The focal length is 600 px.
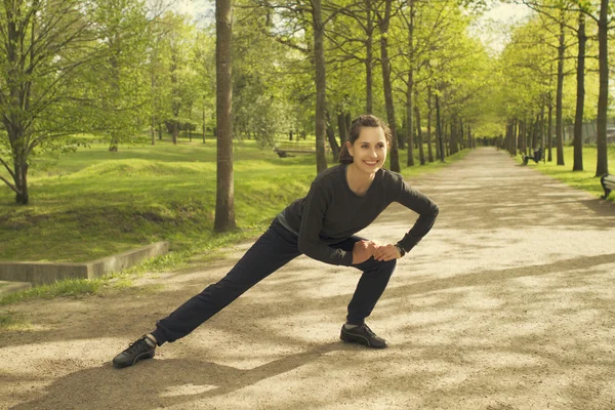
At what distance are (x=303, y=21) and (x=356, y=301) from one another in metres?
15.3

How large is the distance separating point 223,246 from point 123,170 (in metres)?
14.8

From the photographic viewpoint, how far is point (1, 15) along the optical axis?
509 inches

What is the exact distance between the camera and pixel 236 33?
20562mm

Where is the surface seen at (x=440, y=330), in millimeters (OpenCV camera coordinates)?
(1074, 1016, 4867)

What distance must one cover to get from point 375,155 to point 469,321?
6.96 ft

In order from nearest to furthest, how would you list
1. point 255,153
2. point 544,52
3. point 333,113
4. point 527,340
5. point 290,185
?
point 527,340 < point 290,185 < point 544,52 < point 333,113 < point 255,153

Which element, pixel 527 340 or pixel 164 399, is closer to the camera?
pixel 164 399

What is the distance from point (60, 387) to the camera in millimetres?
3717

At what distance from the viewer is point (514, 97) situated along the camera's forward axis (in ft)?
133

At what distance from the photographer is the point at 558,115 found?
1160 inches

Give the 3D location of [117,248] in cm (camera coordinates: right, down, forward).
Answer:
(-380, 87, 1203)

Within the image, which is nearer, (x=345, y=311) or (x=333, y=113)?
(x=345, y=311)

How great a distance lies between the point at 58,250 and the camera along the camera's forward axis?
11.7 meters

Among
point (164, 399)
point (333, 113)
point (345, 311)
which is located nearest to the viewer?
point (164, 399)

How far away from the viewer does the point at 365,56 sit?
24172 mm

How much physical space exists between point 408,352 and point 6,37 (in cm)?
1261

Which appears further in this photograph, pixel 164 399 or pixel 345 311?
pixel 345 311

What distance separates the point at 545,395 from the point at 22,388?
3.16 meters

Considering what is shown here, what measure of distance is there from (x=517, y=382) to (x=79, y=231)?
1082 centimetres

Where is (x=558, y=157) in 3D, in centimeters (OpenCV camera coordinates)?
(1265, -241, 3036)

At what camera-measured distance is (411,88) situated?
31000mm

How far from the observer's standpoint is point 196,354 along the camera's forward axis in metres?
4.36
